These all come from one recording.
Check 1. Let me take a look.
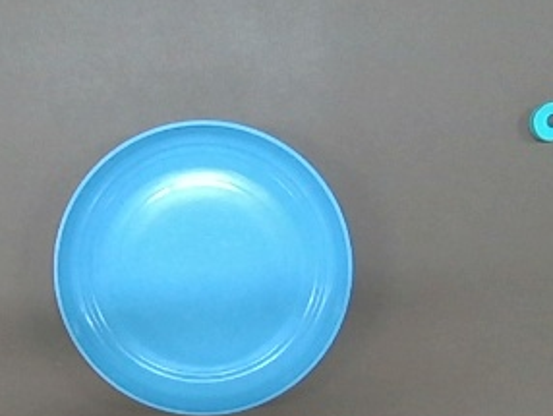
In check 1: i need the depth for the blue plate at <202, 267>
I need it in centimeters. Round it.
51 centimetres
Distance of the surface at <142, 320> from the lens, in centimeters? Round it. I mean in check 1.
51 centimetres
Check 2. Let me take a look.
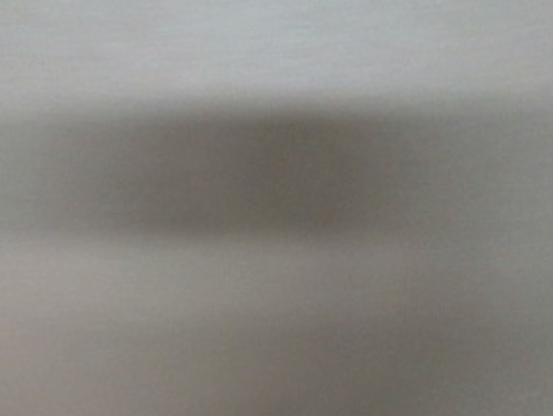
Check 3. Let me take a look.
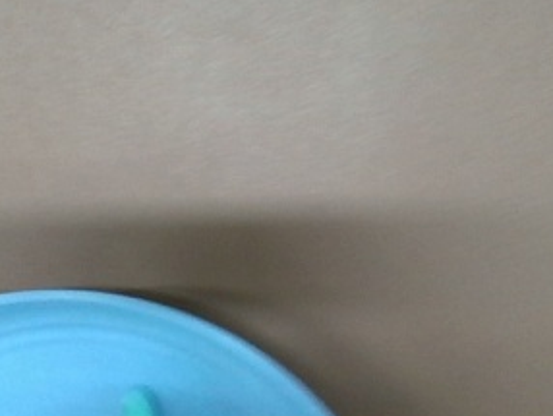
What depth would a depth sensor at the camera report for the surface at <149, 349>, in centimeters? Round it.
22 centimetres
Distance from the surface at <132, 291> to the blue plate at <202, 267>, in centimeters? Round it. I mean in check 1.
5 centimetres
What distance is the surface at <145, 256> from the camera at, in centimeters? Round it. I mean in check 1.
51 centimetres
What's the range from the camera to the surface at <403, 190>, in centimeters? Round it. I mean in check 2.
19 centimetres
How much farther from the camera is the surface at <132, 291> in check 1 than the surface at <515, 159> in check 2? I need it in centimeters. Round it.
32 centimetres
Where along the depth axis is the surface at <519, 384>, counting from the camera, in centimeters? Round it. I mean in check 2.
20 centimetres
